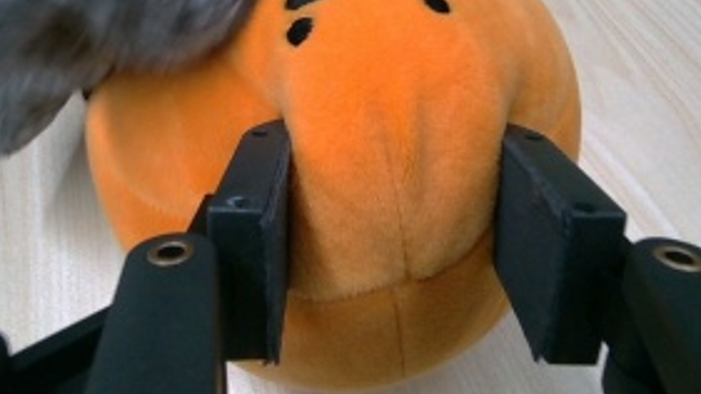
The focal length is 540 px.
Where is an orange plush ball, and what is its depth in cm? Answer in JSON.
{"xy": [397, 51], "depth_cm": 8.6}
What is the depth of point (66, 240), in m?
0.185
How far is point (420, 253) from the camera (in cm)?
8.3
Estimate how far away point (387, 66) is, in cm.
8.5
